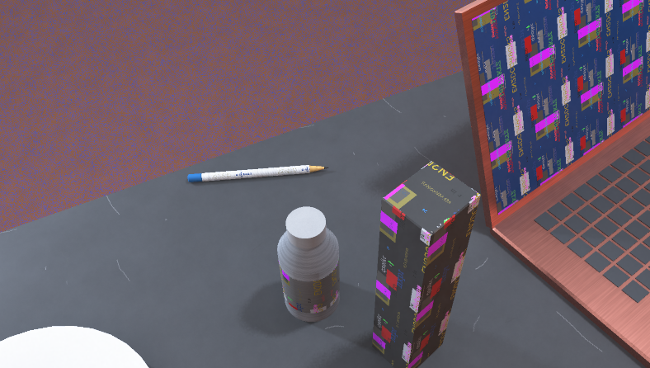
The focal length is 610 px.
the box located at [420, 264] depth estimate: 0.365 meters
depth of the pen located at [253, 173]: 0.624 meters
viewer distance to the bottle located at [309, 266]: 0.460 meters
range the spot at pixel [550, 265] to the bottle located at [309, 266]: 0.224 meters
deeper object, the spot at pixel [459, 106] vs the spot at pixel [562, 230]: the spot at pixel [459, 106]
